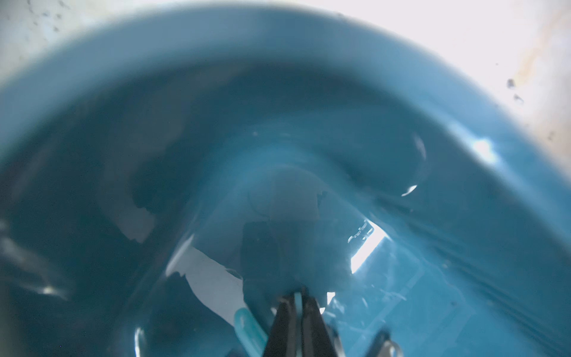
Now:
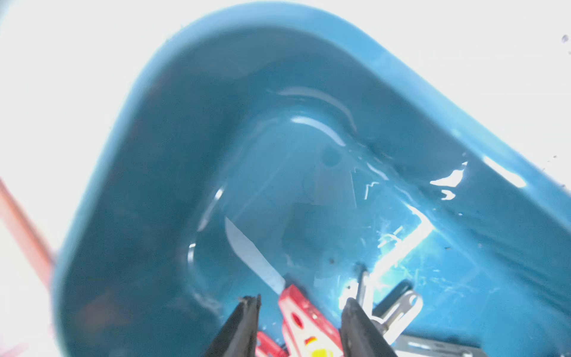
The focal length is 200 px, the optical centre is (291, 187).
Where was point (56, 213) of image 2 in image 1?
out of view
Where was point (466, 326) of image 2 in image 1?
out of view
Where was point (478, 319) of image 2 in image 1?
out of view
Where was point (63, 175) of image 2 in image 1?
out of view
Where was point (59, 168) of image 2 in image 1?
out of view
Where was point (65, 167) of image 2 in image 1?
out of view
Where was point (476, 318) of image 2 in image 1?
out of view
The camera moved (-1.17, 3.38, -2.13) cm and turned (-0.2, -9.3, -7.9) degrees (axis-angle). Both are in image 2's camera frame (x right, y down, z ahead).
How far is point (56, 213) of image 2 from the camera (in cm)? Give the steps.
In image 1: out of view, so can't triangulate
Depth by eye ≈ 15.2 cm
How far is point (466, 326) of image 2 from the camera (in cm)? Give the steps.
In image 1: out of view, so can't triangulate
Depth by eye ≈ 11.3 cm
